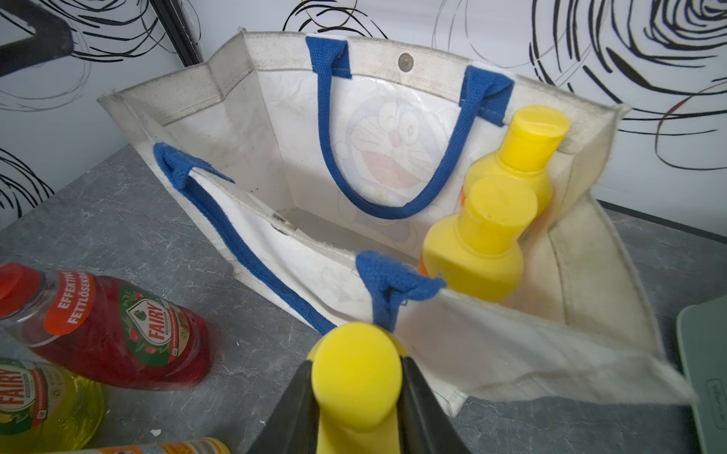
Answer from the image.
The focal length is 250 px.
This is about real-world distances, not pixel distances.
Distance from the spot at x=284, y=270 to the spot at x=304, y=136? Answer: about 18.4 cm
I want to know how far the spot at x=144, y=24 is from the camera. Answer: about 56.7 cm
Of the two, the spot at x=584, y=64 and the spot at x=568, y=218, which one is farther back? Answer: the spot at x=584, y=64
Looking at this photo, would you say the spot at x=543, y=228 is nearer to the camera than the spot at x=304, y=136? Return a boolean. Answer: true
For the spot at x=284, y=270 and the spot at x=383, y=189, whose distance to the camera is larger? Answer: the spot at x=383, y=189
